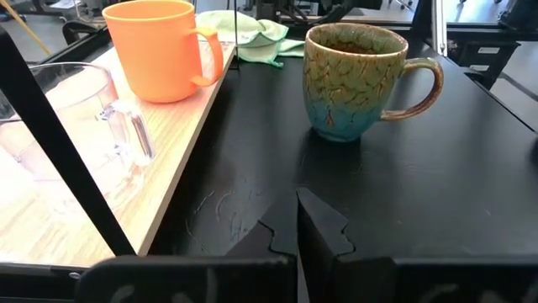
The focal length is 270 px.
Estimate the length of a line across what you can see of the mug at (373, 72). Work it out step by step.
True size ≈ 10.5 cm
Edges: (373, 26), (373, 123)
Apparent size = 123 − 26 = 97 px
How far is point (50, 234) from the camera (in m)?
0.174
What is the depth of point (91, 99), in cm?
14.8
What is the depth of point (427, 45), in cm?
57.9
